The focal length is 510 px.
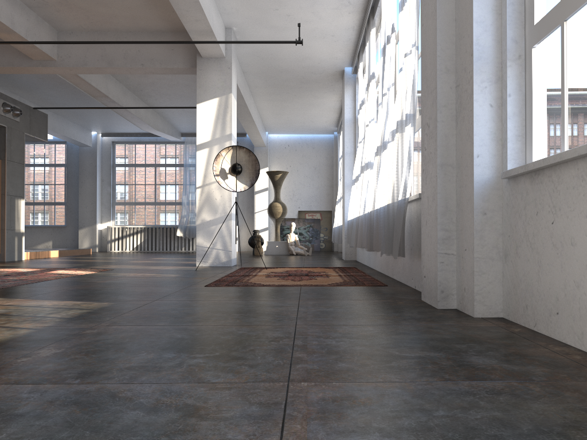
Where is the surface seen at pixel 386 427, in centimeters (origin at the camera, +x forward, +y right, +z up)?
(129, 18, -50)

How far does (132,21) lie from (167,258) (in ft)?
17.7

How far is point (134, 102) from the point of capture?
12.4 meters

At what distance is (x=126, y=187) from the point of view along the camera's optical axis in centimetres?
1725

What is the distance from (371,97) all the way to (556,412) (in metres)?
6.71

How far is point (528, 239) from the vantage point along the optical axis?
269 centimetres

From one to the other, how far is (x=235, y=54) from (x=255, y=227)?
860 cm

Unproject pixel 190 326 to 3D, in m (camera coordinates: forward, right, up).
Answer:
(2.76, -0.68, -0.52)

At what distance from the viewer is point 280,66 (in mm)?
10376

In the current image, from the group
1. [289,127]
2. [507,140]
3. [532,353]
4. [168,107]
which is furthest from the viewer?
[289,127]

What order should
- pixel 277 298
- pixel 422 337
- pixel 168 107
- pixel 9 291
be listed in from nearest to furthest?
pixel 422 337
pixel 277 298
pixel 9 291
pixel 168 107

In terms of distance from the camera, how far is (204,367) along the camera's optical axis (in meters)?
1.89

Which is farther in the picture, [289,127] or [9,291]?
[289,127]

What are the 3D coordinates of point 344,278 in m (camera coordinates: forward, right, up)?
(5.91, 0.34, -0.55)

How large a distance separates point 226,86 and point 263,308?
590 centimetres

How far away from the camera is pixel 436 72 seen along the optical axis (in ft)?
11.3

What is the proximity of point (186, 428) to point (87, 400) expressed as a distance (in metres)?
0.42

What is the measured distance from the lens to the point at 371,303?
3674mm

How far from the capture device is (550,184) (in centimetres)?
246

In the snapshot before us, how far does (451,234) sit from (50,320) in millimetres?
2557

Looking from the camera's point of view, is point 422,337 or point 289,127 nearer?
point 422,337

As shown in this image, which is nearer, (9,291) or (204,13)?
(9,291)

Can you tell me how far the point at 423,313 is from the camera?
323 cm
